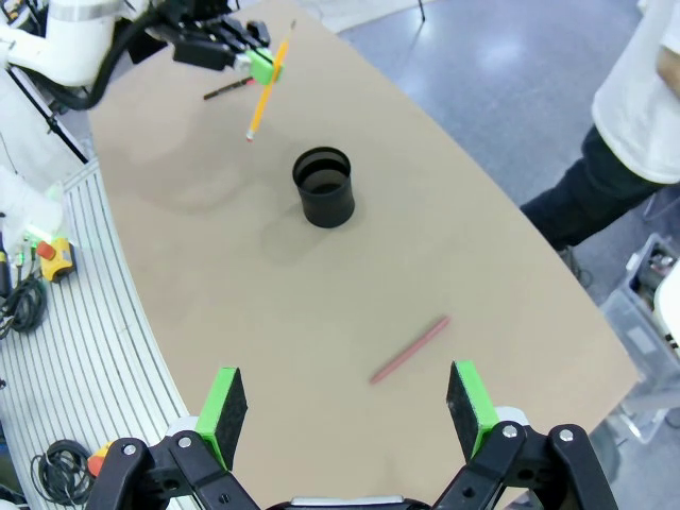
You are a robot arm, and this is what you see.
1. which one closer to camera, pixel x=482, y=109 or the reddish-brown pencil near x=409, y=349?
(A) pixel x=482, y=109
(B) the reddish-brown pencil near x=409, y=349
(B)
2. Between pixel x=442, y=243 and pixel x=610, y=182, how much farther out is the latter?
(A) 2.2in
(B) 4.3in
(C) 1.2in
(D) 8.1in
(D)
3. Depth reading at pixel x=357, y=191?
(A) 24.3in
(B) 48.2in
(A)
4. Checking: how far is pixel x=184, y=464 from my camera right now?
(A) 0.9in
(B) 1.8in
(C) 3.5in
(D) 0.5in
(C)
5. Not the pixel distance, the real one: how far is the reddish-brown pencil near x=409, y=349 from pixel x=635, y=395?
(A) 57.0in
(B) 27.5in
(A)
6. what depth is pixel x=635, y=395 at
(A) 30.7in
(B) 48.7in
(C) 19.4in
(D) 12.2in
(B)
7. Along the viewing direction, how far away is pixel x=96, y=177?
(A) 50.6in
(B) 22.8in
(C) 33.9in
(D) 75.5in
(C)
8. Determine the distance from pixel x=184, y=464 to pixel x=96, y=177.
(A) 165.0in
(B) 40.2in
(C) 103.0in
(D) 64.3in
(B)
